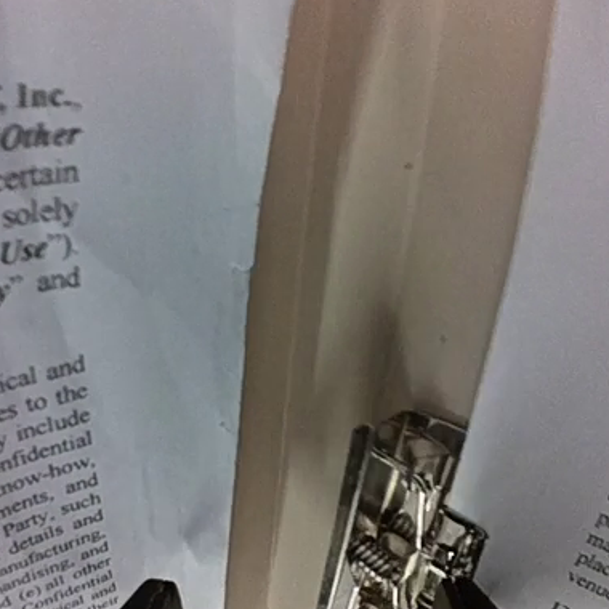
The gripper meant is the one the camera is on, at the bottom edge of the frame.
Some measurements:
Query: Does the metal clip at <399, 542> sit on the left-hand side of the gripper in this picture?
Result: nope
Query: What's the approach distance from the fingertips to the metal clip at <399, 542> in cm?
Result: 1.4 cm
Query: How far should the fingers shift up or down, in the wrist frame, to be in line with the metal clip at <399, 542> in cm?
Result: 0.3 cm up
